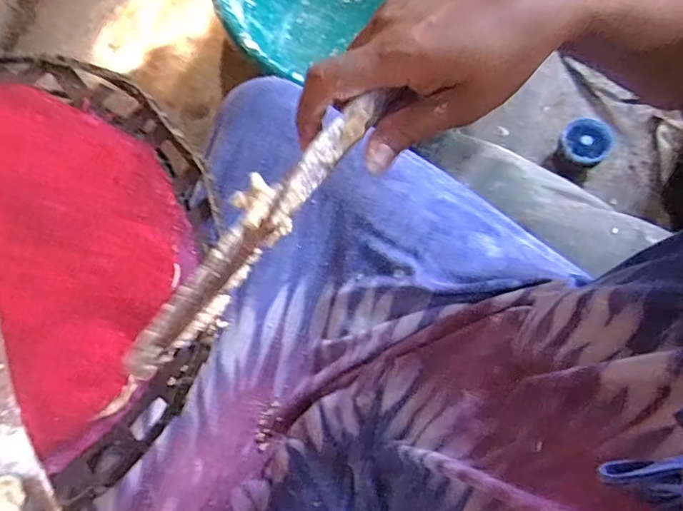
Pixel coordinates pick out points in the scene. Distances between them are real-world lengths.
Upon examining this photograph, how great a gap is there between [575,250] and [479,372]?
0.25 meters

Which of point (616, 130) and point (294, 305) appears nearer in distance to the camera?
point (294, 305)

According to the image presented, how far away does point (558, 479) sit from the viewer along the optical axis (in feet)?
1.00

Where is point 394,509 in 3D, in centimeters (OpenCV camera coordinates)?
(4.1, 19.6, 43.9)

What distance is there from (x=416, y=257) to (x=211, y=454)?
0.835 ft

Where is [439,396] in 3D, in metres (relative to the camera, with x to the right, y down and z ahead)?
(0.078, 0.112, 0.453)

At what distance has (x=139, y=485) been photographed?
482mm

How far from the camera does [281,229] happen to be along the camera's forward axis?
0.26 meters

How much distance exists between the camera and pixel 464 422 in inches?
16.49

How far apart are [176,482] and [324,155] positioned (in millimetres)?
354

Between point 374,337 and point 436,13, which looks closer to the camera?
point 436,13

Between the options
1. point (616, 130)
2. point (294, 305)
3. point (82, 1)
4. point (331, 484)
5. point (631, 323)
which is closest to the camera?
point (631, 323)

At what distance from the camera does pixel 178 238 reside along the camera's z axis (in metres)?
0.46

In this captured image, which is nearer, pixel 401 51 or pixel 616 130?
pixel 401 51

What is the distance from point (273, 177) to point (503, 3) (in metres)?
0.31

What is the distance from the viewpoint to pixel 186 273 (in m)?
0.45

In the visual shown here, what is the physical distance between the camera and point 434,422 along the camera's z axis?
44.0 centimetres

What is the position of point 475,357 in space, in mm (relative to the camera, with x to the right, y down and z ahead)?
(108, 82, 458)

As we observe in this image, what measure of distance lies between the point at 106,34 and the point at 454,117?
0.74 m

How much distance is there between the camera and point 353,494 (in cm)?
47.1

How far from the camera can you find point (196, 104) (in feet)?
2.67

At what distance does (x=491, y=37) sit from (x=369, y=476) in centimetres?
35.3

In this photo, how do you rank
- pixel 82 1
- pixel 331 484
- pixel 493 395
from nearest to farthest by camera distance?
pixel 493 395 < pixel 331 484 < pixel 82 1
